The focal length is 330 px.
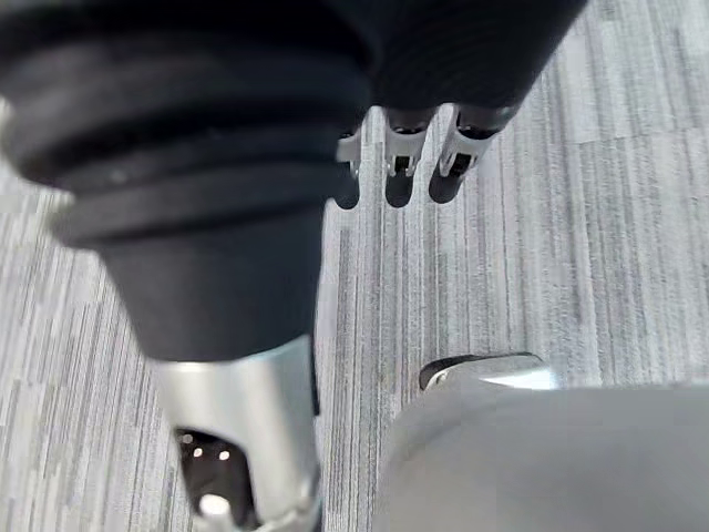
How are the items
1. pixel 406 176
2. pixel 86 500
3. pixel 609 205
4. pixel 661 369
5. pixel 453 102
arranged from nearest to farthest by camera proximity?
pixel 453 102
pixel 406 176
pixel 661 369
pixel 609 205
pixel 86 500

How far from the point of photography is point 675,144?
56.7 centimetres

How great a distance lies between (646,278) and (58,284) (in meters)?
1.55

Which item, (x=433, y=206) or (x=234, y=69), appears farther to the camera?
(x=433, y=206)

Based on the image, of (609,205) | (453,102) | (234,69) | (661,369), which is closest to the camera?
(234,69)

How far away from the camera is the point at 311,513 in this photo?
58mm

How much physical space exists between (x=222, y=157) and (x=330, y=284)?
0.70m

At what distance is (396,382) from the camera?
64.0 cm

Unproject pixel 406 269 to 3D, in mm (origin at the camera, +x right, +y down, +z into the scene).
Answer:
(125, -18, 688)

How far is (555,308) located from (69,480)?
4.082 ft

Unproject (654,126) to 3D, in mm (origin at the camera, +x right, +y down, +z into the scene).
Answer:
(553, -271, 586)

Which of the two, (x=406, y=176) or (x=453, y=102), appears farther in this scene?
(x=406, y=176)

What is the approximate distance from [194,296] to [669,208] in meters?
0.77

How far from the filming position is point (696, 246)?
20.58 inches

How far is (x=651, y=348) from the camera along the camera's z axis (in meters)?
0.51

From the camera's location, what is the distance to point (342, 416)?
662 mm

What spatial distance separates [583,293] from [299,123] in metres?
0.66

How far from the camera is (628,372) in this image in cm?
51.4

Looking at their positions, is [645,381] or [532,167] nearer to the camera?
[645,381]

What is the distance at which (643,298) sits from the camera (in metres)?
0.53

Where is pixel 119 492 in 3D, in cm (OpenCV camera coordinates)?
(-55.7, 52.8, 81.0)

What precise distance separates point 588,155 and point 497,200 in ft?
0.57

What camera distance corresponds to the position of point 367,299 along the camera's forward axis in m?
0.70
